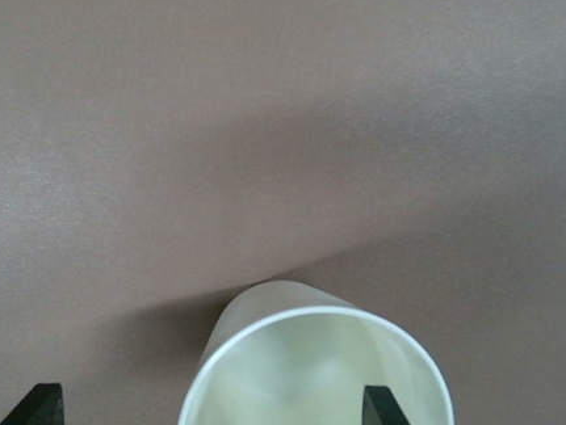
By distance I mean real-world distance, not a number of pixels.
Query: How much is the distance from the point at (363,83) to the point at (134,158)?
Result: approx. 101mm
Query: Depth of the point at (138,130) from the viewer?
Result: approx. 208mm
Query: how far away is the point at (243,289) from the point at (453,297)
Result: approx. 94mm
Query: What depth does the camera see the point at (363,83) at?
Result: approx. 220mm
